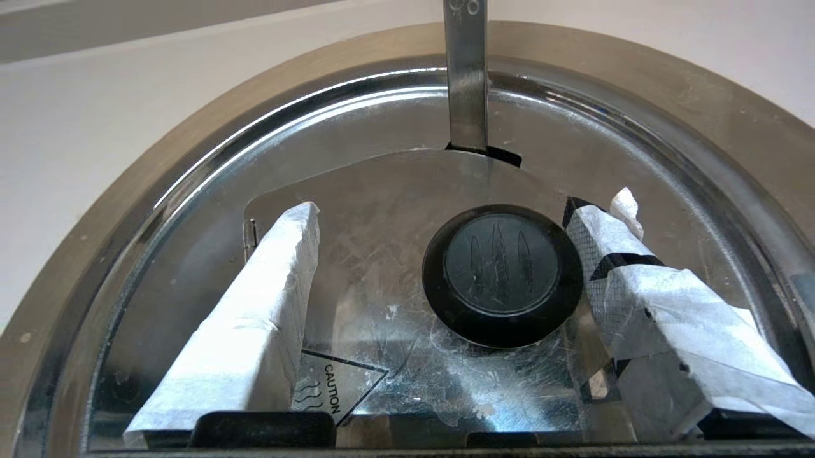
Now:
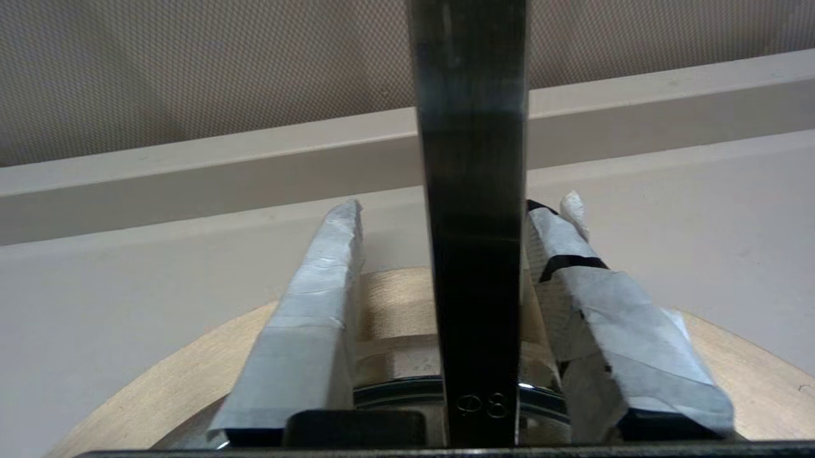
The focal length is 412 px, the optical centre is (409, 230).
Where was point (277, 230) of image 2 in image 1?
[324, 21]
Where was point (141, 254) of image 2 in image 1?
[234, 41]
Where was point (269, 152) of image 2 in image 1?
out of view
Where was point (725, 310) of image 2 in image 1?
[634, 36]
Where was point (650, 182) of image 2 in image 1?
out of view
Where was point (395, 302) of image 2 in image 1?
[398, 40]
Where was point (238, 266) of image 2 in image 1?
[297, 42]
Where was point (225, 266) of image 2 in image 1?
[289, 42]
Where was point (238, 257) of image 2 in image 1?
[297, 37]
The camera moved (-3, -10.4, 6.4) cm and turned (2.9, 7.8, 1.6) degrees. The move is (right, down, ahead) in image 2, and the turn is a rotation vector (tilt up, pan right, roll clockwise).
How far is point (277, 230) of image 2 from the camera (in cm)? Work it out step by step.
In image 1: (324, 21)
Lens distortion: small
Without the rotation = (324, 21) rotated by (-2.9, -7.8, -1.6) degrees = (261, 42)
Parallax in y = 42 − 230 = -188 px
Pixels from centre = 42 − 230 = -188 px
Depth = (focal length × move down − pixels from centre × move ahead) ÷ parallax = (412 × (-10.4) − (-188) × 6.4) ÷ (-188) = (-4284.8 − (-1203.2)) ÷ (-188) = -3081.6 ÷ (-188) = 16.4 cm
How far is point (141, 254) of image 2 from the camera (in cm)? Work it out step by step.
In image 1: (234, 41)
Lens distortion: small
Without the rotation = (234, 41) rotated by (-2.9, -7.8, -1.6) degrees = (163, 59)
Parallax in y = 59 − 254 = -195 px
Pixels from centre = 59 − 230 = -171 px
Depth = (focal length × move down − pixels from centre × move ahead) ÷ parallax = (412 × (-10.4) − (-171) × 6.4) ÷ (-195) = (-4284.8 − (-1094.4)) ÷ (-195) = -3190.4 ÷ (-195) = 16.4 cm
